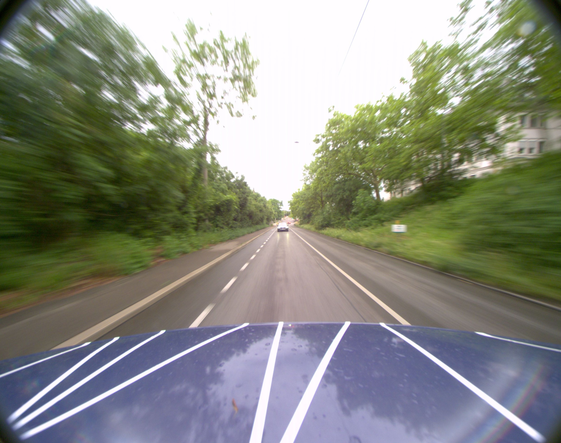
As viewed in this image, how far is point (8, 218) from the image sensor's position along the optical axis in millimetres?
4245

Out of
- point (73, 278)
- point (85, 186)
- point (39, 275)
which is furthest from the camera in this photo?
point (85, 186)

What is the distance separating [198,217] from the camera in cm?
1270

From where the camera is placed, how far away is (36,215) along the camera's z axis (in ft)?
17.2

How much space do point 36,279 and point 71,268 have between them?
1113 mm

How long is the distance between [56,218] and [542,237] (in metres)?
11.5

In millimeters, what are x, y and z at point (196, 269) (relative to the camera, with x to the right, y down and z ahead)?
(-2919, 1583, 6790)

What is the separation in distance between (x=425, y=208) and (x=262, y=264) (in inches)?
504

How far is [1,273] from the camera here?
3.52 meters

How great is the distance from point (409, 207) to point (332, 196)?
32.7 ft

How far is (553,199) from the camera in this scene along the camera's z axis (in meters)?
5.49

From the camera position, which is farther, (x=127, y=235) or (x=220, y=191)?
(x=220, y=191)

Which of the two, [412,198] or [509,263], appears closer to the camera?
[509,263]

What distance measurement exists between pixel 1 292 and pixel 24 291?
0.34 m

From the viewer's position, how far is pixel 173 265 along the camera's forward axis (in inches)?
287

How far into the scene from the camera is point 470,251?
6190mm

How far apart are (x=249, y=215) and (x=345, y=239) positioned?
1662cm

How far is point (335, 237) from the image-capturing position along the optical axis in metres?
19.3

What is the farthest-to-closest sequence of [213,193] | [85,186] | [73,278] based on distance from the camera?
[213,193] > [85,186] > [73,278]

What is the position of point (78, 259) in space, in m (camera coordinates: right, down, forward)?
(-5.79, 1.02, 5.63)

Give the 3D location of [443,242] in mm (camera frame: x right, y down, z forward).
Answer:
(7017, 805, 8529)

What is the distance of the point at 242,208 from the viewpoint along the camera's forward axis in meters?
22.8

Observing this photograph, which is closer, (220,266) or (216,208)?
(220,266)
